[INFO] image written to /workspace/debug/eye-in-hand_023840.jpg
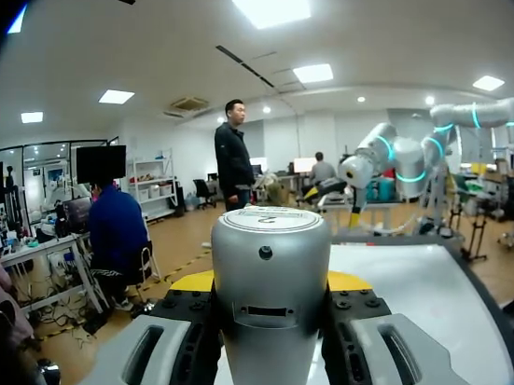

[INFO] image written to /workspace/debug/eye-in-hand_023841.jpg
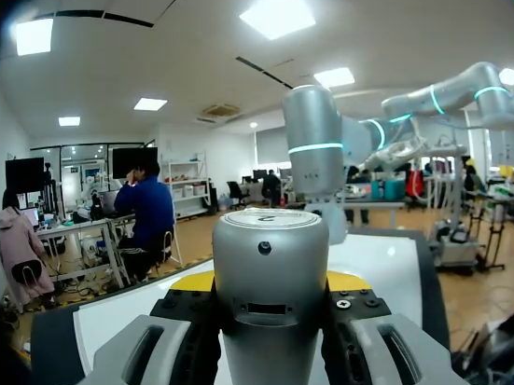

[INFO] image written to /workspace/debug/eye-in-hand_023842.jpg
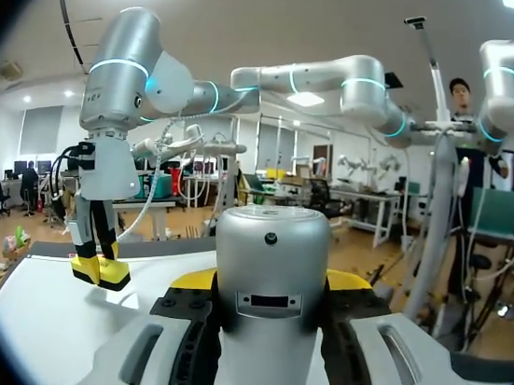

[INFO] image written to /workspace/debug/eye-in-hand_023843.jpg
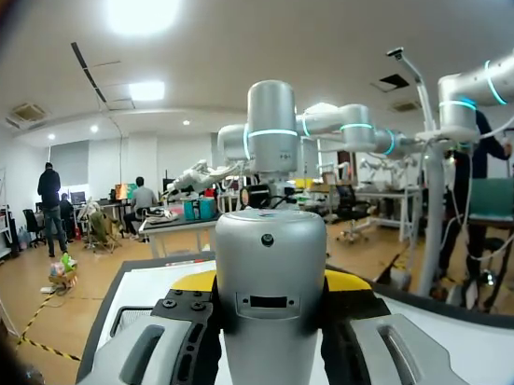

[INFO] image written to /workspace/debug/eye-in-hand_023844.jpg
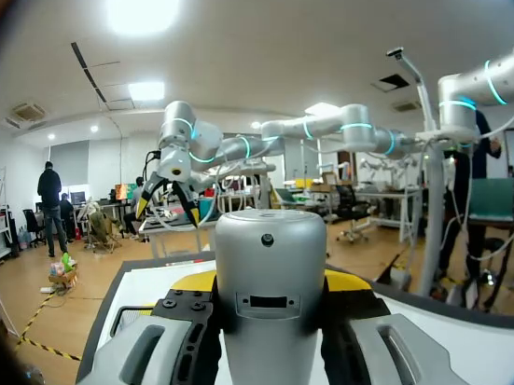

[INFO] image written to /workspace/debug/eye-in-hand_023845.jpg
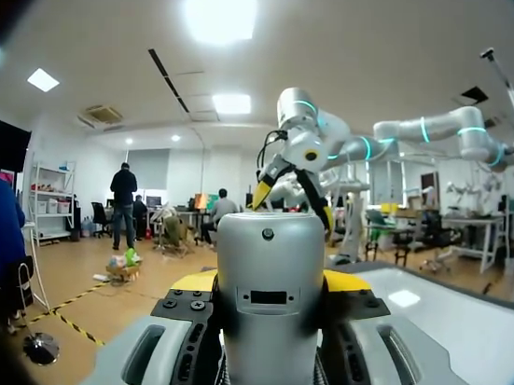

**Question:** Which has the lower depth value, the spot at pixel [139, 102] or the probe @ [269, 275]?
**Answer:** The probe @ [269, 275].

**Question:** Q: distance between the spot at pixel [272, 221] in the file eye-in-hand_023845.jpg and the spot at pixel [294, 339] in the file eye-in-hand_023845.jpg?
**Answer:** 0.2 ft.

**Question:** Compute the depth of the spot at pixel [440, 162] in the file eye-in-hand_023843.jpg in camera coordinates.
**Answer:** 2.1 ft.

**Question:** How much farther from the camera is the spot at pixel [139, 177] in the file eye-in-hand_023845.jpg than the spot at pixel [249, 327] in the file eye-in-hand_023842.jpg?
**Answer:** 15.1 ft.

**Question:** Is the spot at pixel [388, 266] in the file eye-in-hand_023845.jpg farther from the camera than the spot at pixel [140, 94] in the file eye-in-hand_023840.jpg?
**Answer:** No.

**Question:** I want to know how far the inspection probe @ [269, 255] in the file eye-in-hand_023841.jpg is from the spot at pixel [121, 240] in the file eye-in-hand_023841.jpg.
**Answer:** 6.6 ft.

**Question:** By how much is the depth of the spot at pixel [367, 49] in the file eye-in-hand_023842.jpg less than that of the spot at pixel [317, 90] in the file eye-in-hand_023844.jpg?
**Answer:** 4.5 ft.

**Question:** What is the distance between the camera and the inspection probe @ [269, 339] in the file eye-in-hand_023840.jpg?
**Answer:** 0.2 ft.

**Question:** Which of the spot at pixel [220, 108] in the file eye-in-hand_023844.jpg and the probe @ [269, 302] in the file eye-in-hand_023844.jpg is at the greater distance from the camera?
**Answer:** The spot at pixel [220, 108] in the file eye-in-hand_023844.jpg.

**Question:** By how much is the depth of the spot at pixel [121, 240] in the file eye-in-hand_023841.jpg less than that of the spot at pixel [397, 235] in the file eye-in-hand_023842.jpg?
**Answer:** 3.8 ft.

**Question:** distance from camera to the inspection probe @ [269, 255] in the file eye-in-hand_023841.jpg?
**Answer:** 0.2 ft.

